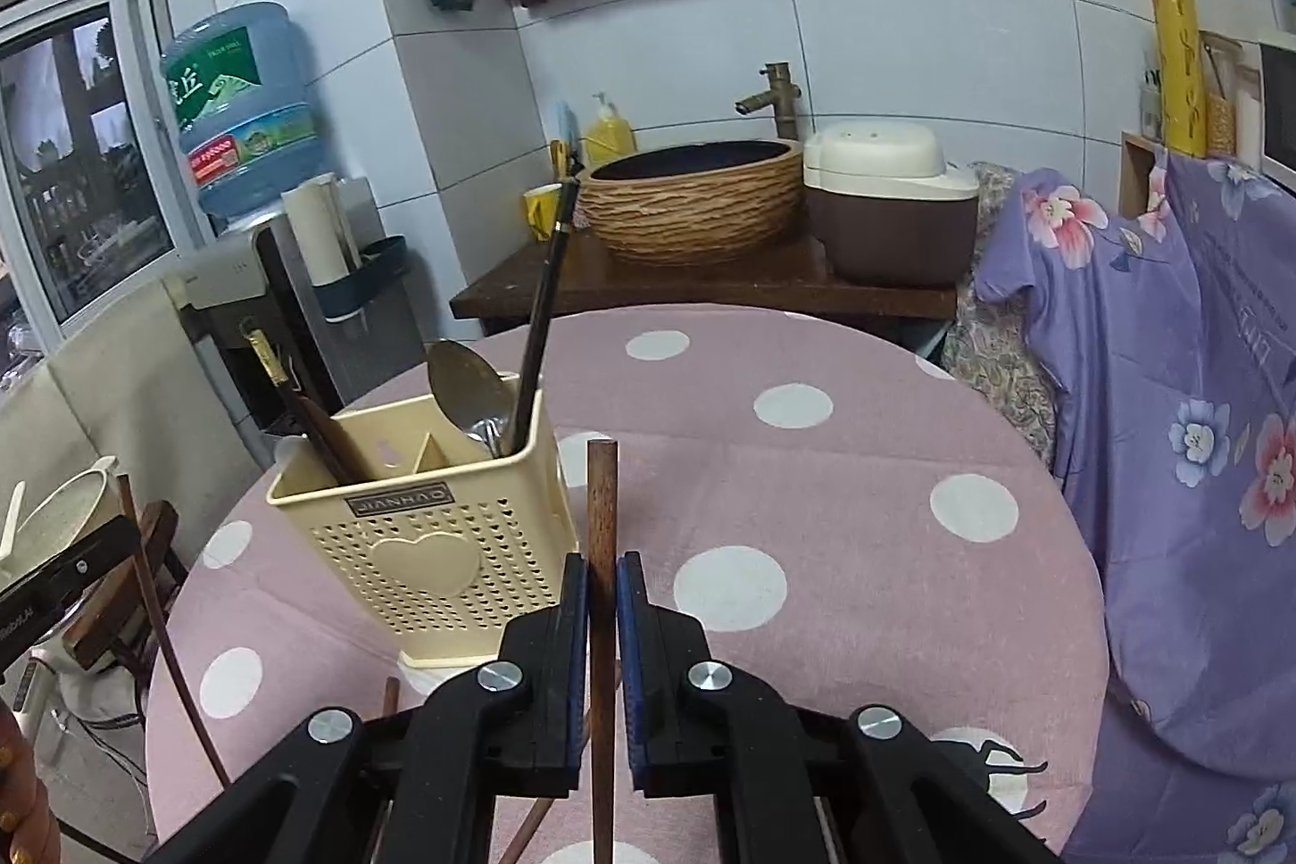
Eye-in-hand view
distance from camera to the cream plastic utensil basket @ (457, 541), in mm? About 247 millimetres from the camera.
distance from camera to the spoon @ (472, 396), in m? Somewhere near 0.267 metres.
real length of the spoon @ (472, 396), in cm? Looks like 5.5 centimetres.
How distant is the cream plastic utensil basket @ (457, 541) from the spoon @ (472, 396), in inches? About 2.8 inches, straight-line.
